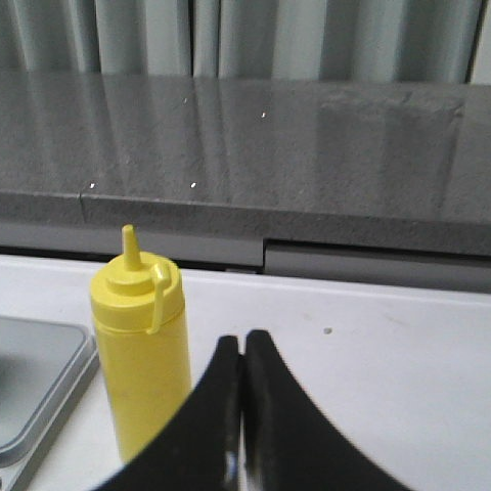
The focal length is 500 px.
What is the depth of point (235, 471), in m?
0.066
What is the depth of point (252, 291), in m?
0.600
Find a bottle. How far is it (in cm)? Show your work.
Location: (136, 291)
Opposite edges: (98, 347), (186, 335)
Size in pixels = √((186 - 98)² + (347 - 335)²) = 89 px
True size ≈ 5.9 cm
Depth = focal length × true size / size in pixels = 500 × 5.9 / 89 = 33.1 cm
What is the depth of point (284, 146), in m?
0.749
